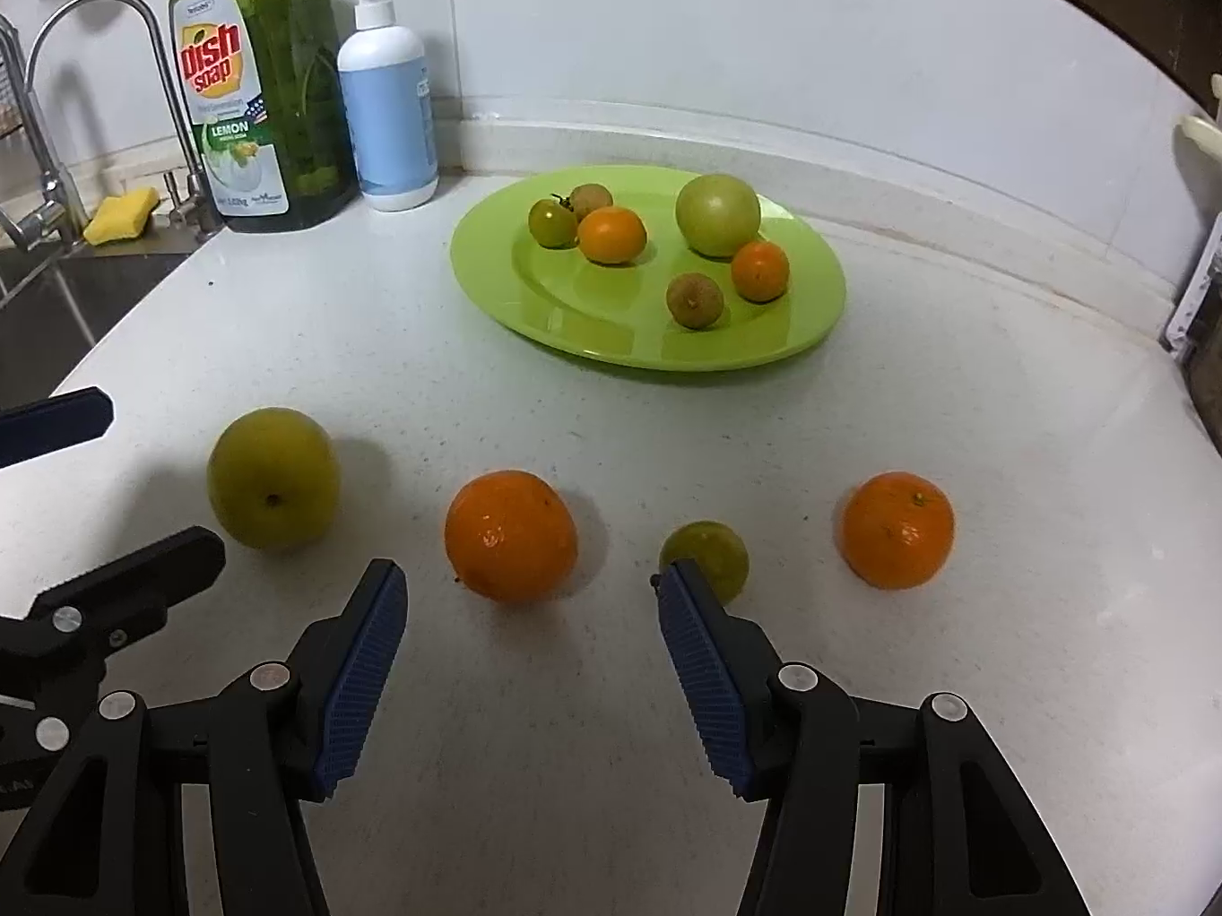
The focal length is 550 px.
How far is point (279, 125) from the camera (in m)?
0.302
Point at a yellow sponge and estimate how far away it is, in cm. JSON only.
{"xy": [123, 214], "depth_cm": 43.4}
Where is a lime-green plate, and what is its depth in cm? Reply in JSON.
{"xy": [557, 298], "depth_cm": 27.2}
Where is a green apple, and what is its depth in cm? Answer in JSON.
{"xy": [273, 473], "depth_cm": 15.9}
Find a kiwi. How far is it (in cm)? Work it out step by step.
Pixel: (696, 303)
Endpoints: (678, 276), (711, 324)
Size in the image = √((711 - 678)² + (324 - 276)²) = 58 px
Actual size ≈ 2.7 cm
Depth = focal length × actual size / size in the image = 550 × 2.7 / 58 = 25.6 cm
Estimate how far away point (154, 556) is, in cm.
10.3
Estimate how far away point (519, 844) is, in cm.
11.7
